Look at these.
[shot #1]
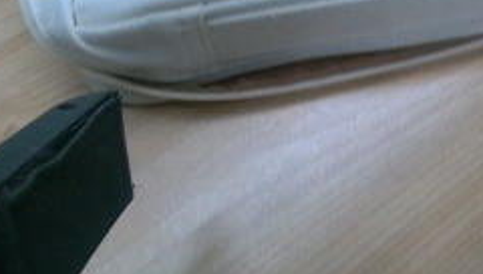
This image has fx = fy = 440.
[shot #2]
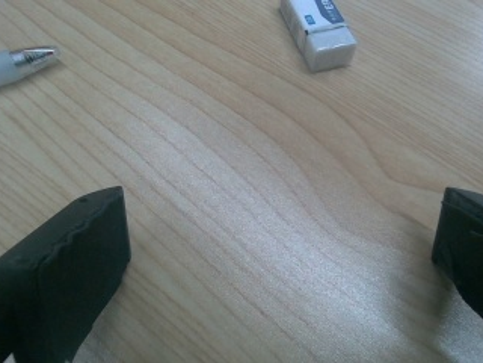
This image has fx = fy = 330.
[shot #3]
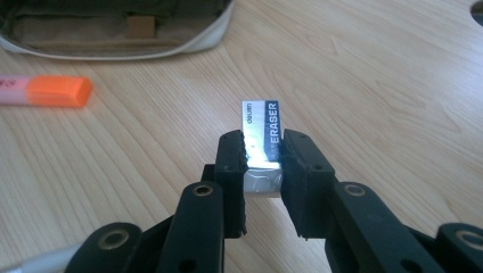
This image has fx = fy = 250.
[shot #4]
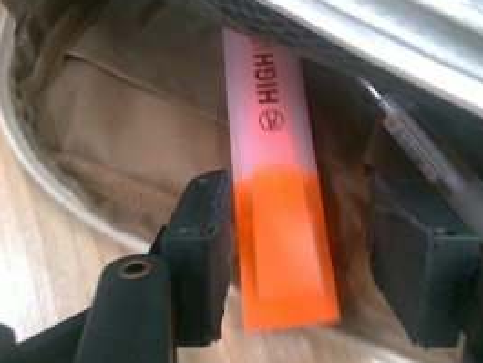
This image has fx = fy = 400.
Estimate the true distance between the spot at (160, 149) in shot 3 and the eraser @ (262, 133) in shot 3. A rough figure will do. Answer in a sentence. A straight line from the spot at (160, 149) in shot 3 to the eraser @ (262, 133) in shot 3 would be 101 mm long.
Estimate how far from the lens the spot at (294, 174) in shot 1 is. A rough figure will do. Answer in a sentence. The distance between the lens and the spot at (294, 174) in shot 1 is 159 mm.
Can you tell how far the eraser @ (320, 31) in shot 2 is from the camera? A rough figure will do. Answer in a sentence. The range from the camera to the eraser @ (320, 31) in shot 2 is 125 mm.
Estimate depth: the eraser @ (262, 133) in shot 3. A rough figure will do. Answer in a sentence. From where the picture was taken, the eraser @ (262, 133) in shot 3 is about 90 mm away.
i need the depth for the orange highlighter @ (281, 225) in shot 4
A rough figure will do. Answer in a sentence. The orange highlighter @ (281, 225) in shot 4 appears at a camera distance of 88 mm.
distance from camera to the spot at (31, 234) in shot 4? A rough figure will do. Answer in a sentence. From the lens, the spot at (31, 234) in shot 4 is about 129 mm away.
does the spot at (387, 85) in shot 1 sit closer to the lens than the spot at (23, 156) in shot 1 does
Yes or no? no
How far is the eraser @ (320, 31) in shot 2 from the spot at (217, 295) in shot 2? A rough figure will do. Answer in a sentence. The distance from the eraser @ (320, 31) in shot 2 to the spot at (217, 295) in shot 2 is 103 mm.
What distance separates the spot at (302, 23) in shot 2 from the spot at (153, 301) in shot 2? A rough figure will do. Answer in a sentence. The vector from the spot at (302, 23) in shot 2 to the spot at (153, 301) in shot 2 has a length of 113 mm.
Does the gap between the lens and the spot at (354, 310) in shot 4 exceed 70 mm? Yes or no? yes
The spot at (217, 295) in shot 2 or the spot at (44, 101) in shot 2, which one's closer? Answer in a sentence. Measured from the camera, the closer of the spot at (44, 101) in shot 2 and the spot at (217, 295) in shot 2 is the spot at (217, 295) in shot 2.
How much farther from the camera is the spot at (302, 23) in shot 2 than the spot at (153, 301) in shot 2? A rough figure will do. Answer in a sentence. The front-to-back separation from the spot at (153, 301) in shot 2 back to the spot at (302, 23) in shot 2 is 35 mm.
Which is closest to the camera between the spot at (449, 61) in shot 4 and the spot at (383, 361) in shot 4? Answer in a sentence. Between the spot at (449, 61) in shot 4 and the spot at (383, 361) in shot 4, the one closer to the camera is the spot at (449, 61) in shot 4.
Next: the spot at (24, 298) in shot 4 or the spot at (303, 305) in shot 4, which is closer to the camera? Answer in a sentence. Of the spot at (24, 298) in shot 4 and the spot at (303, 305) in shot 4, the one in front from the camera's view is the spot at (303, 305) in shot 4.
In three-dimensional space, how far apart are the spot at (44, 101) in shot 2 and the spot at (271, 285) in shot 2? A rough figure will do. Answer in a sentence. The distance of the spot at (44, 101) in shot 2 from the spot at (271, 285) in shot 2 is about 109 mm.
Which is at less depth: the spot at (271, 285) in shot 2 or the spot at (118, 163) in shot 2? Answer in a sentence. Between the spot at (271, 285) in shot 2 and the spot at (118, 163) in shot 2, the one closer to the camera is the spot at (271, 285) in shot 2.
